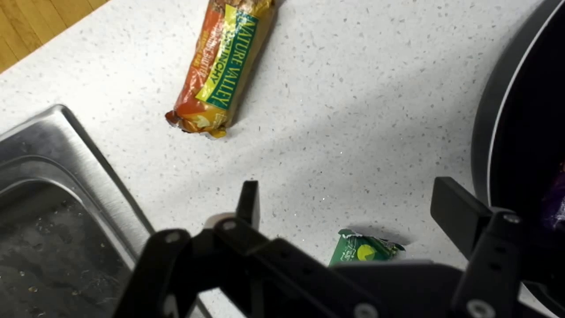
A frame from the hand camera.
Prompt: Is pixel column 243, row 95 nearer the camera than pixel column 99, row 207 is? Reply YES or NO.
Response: YES

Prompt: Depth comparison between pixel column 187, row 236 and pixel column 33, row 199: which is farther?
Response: Pixel column 33, row 199

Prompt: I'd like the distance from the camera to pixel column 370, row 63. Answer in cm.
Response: Around 23.6 cm

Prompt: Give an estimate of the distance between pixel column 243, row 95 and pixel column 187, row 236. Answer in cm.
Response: Around 16.3 cm

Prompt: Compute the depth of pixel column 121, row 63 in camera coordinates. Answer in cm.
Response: Around 25.3 cm

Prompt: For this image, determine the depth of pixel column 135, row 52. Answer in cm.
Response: Around 24.9 cm

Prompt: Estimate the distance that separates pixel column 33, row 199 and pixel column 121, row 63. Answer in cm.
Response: Around 29.1 cm

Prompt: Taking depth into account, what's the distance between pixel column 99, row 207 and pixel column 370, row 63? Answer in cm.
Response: Around 26.3 cm

